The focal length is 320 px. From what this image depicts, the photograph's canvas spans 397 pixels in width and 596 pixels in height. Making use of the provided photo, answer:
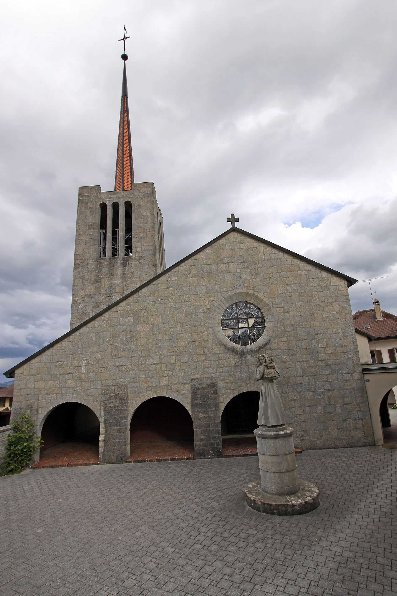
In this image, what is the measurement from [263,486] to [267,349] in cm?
543

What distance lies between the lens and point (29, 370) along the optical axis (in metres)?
11.9

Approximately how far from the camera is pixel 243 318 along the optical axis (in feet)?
41.1

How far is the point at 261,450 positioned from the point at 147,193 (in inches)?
731

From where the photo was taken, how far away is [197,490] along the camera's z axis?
821 centimetres

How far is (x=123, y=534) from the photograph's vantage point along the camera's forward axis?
6150 millimetres

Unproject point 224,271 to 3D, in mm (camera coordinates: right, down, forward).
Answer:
(1051, -1094, 12862)

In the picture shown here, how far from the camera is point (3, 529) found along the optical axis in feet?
21.9

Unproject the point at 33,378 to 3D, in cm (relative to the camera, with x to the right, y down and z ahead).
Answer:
(-624, 304, 1187)

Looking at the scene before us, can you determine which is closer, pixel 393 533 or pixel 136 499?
pixel 393 533

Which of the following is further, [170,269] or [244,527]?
[170,269]

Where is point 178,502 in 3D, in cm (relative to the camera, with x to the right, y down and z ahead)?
(-49, 490, 751)

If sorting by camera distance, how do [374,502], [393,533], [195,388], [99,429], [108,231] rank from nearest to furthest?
[393,533]
[374,502]
[195,388]
[99,429]
[108,231]

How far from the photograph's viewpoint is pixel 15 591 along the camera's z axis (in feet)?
15.2

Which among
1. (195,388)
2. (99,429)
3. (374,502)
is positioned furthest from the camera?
(99,429)

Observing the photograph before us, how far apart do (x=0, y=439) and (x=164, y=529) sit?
24.6 ft

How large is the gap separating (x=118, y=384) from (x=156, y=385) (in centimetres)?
143

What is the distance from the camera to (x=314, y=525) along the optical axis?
6.02 m

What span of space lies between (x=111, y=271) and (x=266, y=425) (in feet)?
49.4

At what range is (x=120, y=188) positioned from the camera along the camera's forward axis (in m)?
22.9

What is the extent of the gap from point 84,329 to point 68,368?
1.59 metres

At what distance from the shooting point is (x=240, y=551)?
17.5 ft

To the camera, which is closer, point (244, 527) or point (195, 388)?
point (244, 527)
